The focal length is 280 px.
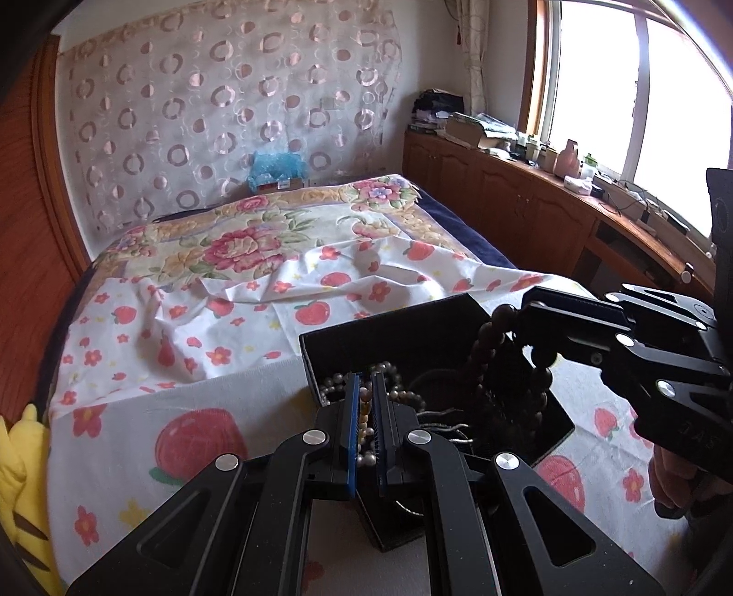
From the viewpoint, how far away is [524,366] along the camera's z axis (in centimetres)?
15.6

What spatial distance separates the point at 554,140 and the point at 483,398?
2.039 metres

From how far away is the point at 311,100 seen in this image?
1.422 m

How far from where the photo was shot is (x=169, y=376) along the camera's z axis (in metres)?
0.458

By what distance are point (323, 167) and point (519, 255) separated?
1.384 meters

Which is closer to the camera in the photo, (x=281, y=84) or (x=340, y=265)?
(x=340, y=265)

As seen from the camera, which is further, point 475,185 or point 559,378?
point 475,185

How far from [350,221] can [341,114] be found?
3.692ft

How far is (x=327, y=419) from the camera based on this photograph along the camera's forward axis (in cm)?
9.4

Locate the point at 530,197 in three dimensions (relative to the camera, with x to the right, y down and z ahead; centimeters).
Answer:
(81.4, -56.3, 114.0)

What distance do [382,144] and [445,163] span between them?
0.517m

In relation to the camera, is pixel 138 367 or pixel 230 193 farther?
pixel 230 193

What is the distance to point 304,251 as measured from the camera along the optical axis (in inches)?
33.19

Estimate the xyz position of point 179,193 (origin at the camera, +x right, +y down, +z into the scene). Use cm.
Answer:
(-120.9, -76.8, 141.6)

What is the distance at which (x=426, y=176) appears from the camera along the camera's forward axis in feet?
5.944

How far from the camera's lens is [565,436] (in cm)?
11.8

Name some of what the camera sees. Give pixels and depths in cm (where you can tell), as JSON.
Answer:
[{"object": "window", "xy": [642, 106]}, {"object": "bed", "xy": [257, 321], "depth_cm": 59.7}, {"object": "black jewelry box", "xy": [430, 321], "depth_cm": 19.5}]

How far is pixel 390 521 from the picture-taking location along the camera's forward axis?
132 mm
